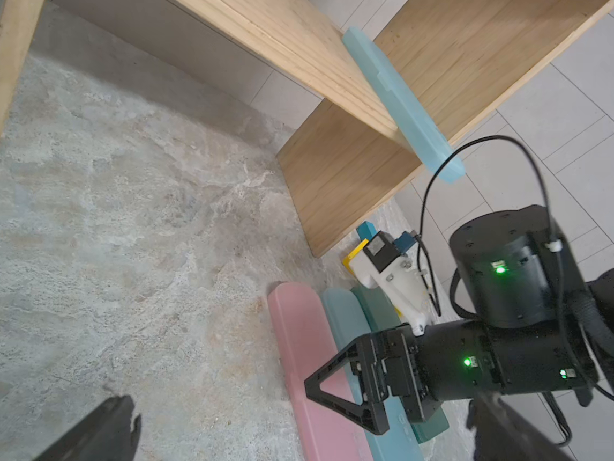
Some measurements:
the pink pencil case at pixel 338,459 from gripper fingertips: 29.7 cm
